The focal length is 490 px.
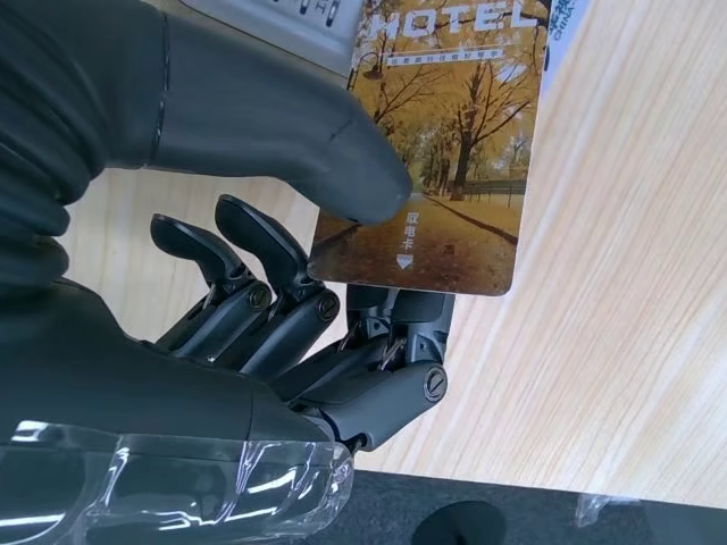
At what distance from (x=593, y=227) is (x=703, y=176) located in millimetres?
56

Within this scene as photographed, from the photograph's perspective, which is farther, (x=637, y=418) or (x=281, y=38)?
(x=637, y=418)

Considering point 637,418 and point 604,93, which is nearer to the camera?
point 604,93

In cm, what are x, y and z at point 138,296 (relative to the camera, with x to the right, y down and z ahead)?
(-8.8, 1.0, 19.8)

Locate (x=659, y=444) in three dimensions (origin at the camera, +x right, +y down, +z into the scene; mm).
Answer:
(179, 104, 278)

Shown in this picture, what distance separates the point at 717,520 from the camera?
86.1 cm

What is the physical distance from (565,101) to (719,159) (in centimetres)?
8.4

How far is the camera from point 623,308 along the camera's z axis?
0.233 m

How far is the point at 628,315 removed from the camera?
0.235m

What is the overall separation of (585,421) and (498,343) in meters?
0.083

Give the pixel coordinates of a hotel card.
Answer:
(433, 149)

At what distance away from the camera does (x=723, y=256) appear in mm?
227

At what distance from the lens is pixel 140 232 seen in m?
0.189

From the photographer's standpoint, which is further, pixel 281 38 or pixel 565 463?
pixel 565 463

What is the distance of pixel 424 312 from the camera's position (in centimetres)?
12.5

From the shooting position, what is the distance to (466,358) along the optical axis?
232 mm

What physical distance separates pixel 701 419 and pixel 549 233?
173 millimetres

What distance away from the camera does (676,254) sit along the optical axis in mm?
224
